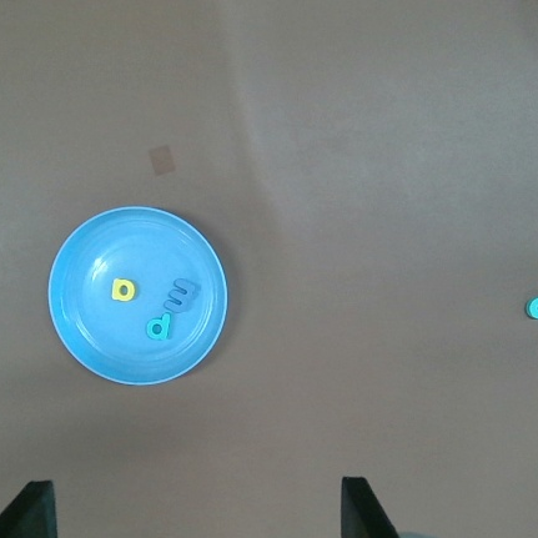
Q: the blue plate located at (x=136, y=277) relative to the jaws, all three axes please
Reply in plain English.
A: I'd say 9.8 centimetres left, 5.9 centimetres up and 39.2 centimetres forward.
